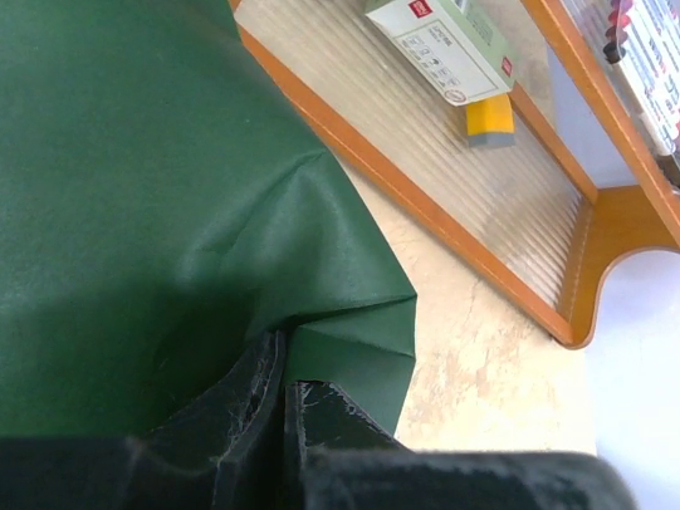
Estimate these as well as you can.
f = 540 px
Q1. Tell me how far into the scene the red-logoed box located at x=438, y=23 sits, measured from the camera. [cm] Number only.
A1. 36.6

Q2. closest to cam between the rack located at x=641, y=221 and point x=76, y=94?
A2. point x=76, y=94

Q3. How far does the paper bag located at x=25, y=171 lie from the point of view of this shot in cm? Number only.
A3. 12.9

